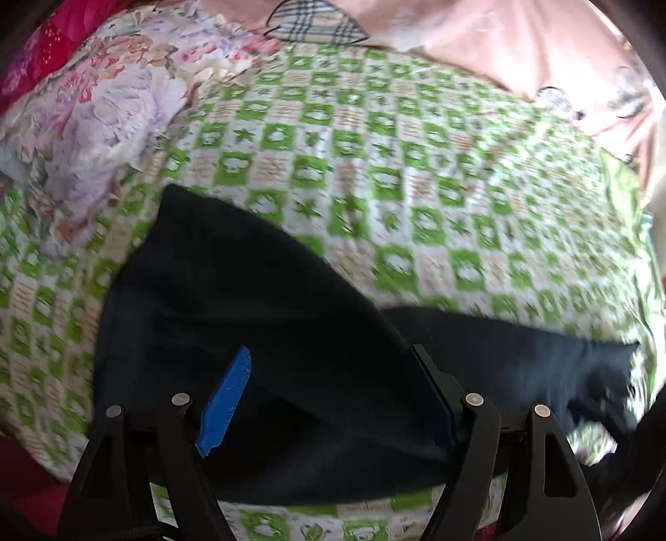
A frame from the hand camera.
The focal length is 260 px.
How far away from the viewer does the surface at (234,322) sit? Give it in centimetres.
Approx. 16.4 cm
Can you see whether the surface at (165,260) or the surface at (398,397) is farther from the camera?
The surface at (165,260)
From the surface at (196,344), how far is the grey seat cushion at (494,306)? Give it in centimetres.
Grey seat cushion not visible
